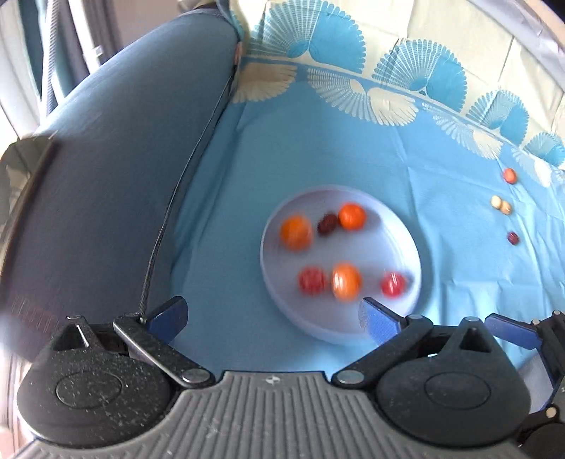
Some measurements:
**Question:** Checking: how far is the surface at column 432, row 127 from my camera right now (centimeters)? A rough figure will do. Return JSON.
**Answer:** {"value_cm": 48}

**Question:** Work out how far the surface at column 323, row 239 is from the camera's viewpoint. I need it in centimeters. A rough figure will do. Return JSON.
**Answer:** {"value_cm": 32}

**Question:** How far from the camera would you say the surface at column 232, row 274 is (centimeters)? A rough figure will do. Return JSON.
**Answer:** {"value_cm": 28}

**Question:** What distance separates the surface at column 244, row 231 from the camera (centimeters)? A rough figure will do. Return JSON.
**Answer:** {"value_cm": 31}

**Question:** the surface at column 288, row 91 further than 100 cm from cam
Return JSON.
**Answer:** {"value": false}

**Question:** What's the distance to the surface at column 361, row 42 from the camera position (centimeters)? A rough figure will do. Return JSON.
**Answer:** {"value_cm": 44}

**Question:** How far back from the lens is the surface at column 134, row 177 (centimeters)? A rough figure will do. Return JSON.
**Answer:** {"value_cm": 21}

